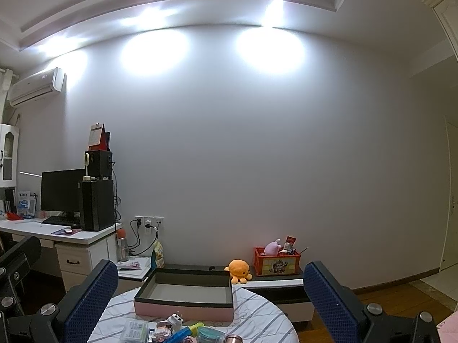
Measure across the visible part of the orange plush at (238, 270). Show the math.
Actual size ≈ 17.9 cm
Edges: (232, 260), (245, 283)
Apparent size = √((245 - 232)² + (283 - 260)²) = 26 px
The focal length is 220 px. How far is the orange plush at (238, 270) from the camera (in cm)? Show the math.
Distance = focal length × actual size / apparent size = 220 × 17.9 / 26 = 151.5 cm
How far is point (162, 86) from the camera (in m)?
1.659
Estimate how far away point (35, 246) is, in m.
0.113
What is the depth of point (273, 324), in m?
0.511
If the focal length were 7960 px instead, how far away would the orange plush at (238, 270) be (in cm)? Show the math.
Distance = focal length × actual size / apparent size = 7960 × 17.9 / 26 = 5480.2 cm
